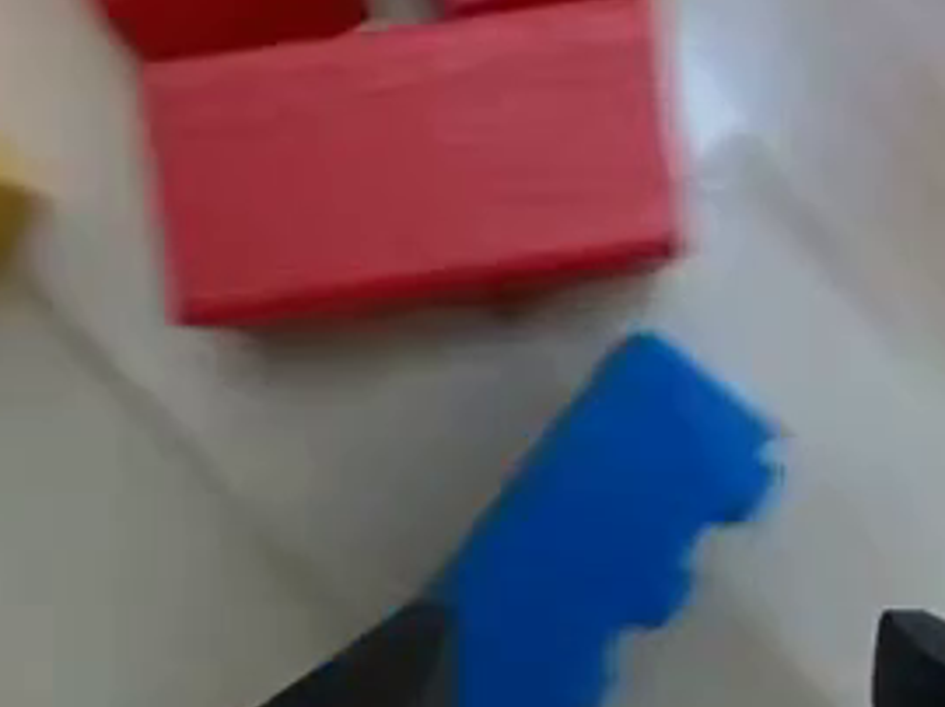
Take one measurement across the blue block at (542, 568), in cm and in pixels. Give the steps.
Physical size ≈ 2.1 cm
Edge pixels: (481, 519), (623, 632)
Apparent size = √((623 − 481)² + (632 − 519)²) = 181 px
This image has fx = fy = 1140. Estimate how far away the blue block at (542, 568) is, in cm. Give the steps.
Distance from the camera = focal length × physical size ÷ apparent size = 1140 × 2.1 ÷ 181 = 13.2 cm
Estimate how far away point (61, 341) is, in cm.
15.7
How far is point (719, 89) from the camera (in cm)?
15.6
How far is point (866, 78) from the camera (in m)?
0.157
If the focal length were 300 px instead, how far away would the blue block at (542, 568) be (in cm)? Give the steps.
Distance from the camera = focal length × physical size ÷ apparent size = 300 × 2.1 ÷ 181 = 3.5 cm
